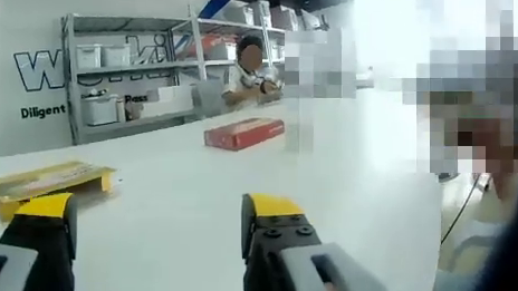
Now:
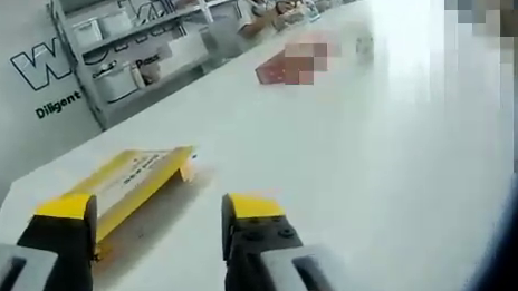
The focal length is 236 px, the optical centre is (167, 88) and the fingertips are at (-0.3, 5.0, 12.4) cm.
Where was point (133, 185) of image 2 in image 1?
[65, 180]
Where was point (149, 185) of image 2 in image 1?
[71, 181]
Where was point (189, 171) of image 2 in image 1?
[109, 185]
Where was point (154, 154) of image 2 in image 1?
[91, 167]
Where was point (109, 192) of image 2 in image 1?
[50, 180]
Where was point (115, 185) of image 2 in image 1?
[56, 178]
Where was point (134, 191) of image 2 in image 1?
[62, 182]
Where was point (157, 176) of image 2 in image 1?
[82, 178]
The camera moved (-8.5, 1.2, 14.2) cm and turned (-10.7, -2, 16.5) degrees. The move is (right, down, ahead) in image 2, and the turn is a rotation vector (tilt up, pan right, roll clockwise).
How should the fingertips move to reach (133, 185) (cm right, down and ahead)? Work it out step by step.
Same point in image 1: (65, 180)
Lens distortion: too large to triangulate
Depth by eye ≈ 31.0 cm
Right of the camera ≈ -4.8 cm
Down from the camera ≈ 13.6 cm
Offset = (right, down, depth) - fingertips = (-4.8, 13.6, 31.0) - (-0.3, 5.0, 12.4) = (-4.5, 8.6, 18.6) cm
Between the fingers? no
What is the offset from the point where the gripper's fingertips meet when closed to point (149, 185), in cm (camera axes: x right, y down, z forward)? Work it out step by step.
Same point in image 1: (71, 181)
Lens distortion: too large to triangulate
Depth by eye ≈ 29.1 cm
Right of the camera ≈ -2.4 cm
Down from the camera ≈ 12.7 cm
Offset = (right, down, depth) - fingertips = (-2.4, 12.7, 29.1) - (-0.3, 5.0, 12.4) = (-2.1, 7.7, 16.7) cm
Between the fingers? no
